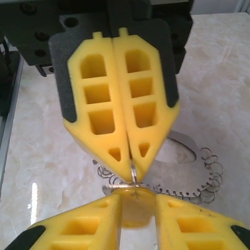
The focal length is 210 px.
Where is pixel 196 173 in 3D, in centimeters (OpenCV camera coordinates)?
(11.3, 7.5, 31.3)

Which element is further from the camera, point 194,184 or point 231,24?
point 231,24

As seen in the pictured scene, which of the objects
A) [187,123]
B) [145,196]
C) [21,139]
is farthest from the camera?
[187,123]

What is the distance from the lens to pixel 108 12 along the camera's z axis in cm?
9.1

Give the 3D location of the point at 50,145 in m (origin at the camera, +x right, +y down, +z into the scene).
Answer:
(-0.122, 0.033, 0.345)

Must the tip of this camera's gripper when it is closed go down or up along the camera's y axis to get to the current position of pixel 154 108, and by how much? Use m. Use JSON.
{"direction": "up", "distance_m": 0.044}

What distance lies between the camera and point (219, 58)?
20.02 inches

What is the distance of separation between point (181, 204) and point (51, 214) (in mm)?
249

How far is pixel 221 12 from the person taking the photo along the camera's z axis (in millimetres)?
729

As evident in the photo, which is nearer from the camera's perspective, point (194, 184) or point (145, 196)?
point (145, 196)

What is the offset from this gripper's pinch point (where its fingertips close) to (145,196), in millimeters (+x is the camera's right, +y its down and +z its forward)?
(3, -3, 0)

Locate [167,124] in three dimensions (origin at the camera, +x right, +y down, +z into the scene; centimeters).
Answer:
(1.9, 0.0, 8.9)

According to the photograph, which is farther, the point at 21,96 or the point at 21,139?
the point at 21,96

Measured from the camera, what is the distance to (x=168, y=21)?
0.121m

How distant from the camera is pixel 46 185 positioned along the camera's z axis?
30.2 centimetres

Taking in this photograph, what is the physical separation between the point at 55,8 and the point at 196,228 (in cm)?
11.0

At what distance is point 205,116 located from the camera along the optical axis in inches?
15.20

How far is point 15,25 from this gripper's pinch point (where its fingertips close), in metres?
0.102

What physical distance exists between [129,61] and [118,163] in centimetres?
4.6

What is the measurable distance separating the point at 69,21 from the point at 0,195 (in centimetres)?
28.8

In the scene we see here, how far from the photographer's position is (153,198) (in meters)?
0.093

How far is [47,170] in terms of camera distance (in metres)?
0.317

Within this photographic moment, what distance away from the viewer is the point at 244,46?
546 millimetres

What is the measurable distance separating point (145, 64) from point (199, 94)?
364 mm

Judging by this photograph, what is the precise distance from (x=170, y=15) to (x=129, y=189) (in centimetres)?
10.4

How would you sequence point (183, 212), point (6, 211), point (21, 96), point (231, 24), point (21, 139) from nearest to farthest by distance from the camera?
point (183, 212) < point (6, 211) < point (21, 139) < point (21, 96) < point (231, 24)

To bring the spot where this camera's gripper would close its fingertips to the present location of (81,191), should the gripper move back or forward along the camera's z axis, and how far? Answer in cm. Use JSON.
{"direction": "forward", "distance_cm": 20.3}
